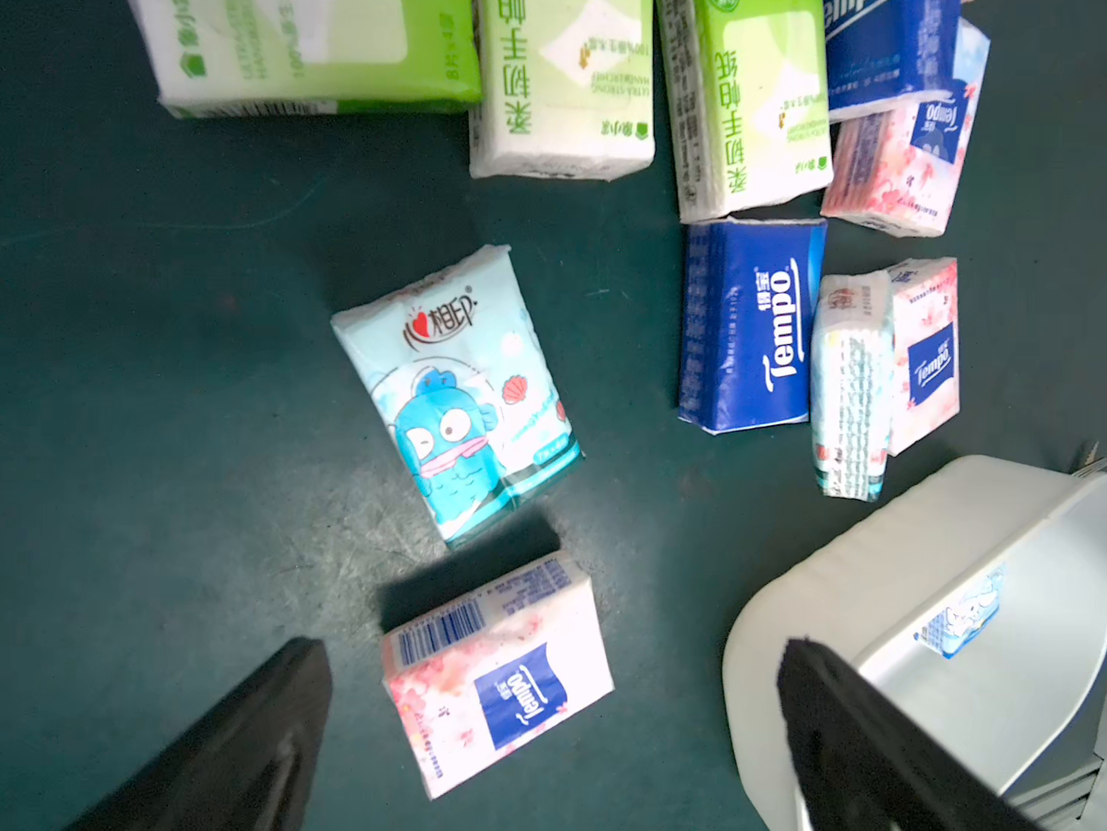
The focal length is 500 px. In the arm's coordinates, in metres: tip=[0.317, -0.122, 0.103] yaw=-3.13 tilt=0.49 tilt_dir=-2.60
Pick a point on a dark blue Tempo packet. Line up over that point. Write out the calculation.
Dark blue Tempo packet: pixel (754, 262)
Spot straight below the gripper: (469, 521)
Error right in the image ≈ 0.104 m
Error up in the image ≈ 0.072 m
Image right, in the arm's axes = (cos(yaw), sin(yaw)) = (cos(-3.13), sin(-3.13)) = (-1.000, -0.012)
Image up, in the arm's axes = (-sin(yaw), cos(yaw)) = (0.012, -1.000)
Move = error right × image right + error up × image up = 0.104 × (-1.000, -0.012) + 0.072 × (0.012, -1.000) = (-0.103, -0.073) m
Goal = tip + move = (0.317, -0.122) + (-0.103, -0.073) = (0.214, -0.195) m
Distance to move = √((-0.103)² + (-0.073)²) = 0.126 m
Lined up before the move (within 0.02 m)? 0.126 ≥ 0.02, so no
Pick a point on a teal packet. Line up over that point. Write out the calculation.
Teal packet: pixel (442, 345)
Spot straight below the gripper: (469, 521)
Error right in the image ≈ -0.006 m
Error up in the image ≈ 0.051 m
Image right, in the arm's axes = (cos(yaw), sin(yaw)) = (cos(-3.13), sin(-3.13)) = (-1.000, -0.012)
Image up, in the arm's axes = (-sin(yaw), cos(yaw)) = (0.012, -1.000)
Move = error right × image right + error up × image up = -0.006 × (-1.000, -0.012) + 0.051 × (0.012, -1.000) = (0.007, -0.051) m
Goal = tip + move = (0.317, -0.122) + (0.007, -0.051) = (0.324, -0.173) m
Distance to move = √(0.007² + (-0.051)²) = 0.051 m
Lined up before the move (within 0.02 m)? 0.051 ≥ 0.02, so no
